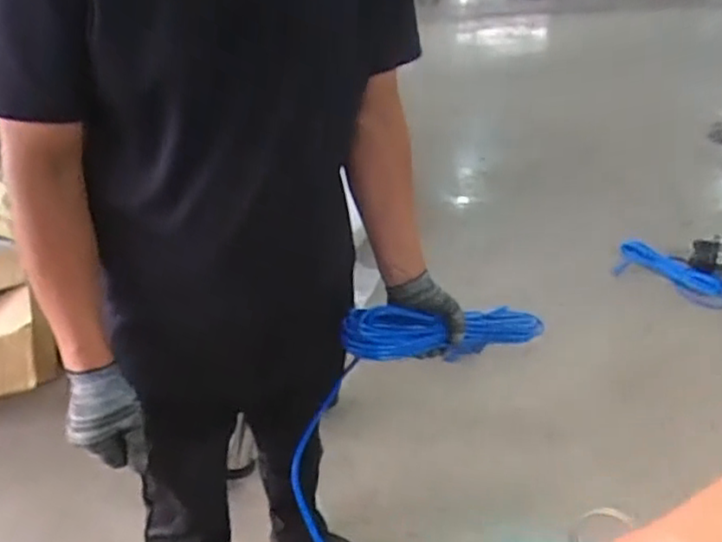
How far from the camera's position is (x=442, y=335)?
898 mm

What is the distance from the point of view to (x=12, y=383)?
5.093ft

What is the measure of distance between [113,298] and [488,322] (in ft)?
1.713

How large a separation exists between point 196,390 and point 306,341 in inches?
7.08

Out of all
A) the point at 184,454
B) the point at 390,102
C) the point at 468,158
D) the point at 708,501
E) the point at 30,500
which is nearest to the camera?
the point at 708,501

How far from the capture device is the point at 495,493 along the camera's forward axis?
154.4 centimetres

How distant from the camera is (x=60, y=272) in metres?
0.677

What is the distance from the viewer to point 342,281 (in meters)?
0.976

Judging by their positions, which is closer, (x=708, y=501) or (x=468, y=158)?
(x=708, y=501)

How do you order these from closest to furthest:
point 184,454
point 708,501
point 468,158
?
point 708,501
point 184,454
point 468,158

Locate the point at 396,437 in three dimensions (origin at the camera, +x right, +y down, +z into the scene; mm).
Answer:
(85, 405, 1554)

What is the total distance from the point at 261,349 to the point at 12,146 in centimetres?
46.2

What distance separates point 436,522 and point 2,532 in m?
0.998

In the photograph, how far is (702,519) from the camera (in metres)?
0.422

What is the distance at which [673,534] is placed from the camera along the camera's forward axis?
1.402ft

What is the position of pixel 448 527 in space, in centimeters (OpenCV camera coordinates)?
(20.4, 60.1, 149.5)

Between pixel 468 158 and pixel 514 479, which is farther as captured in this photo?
pixel 468 158

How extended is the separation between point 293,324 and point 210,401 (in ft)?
0.542

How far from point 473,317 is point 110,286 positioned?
19.57 inches

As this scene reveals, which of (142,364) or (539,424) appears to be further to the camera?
(539,424)

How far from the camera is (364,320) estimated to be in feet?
2.780

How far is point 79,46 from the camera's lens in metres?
0.568

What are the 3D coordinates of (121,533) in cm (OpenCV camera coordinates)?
(-53.6, 58.9, 143.2)
